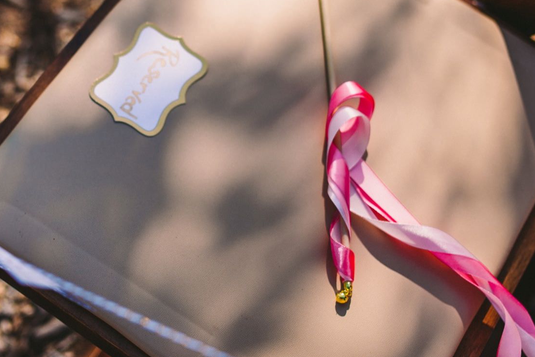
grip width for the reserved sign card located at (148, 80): 8 cm
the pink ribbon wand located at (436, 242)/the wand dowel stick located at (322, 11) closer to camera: The pink ribbon wand
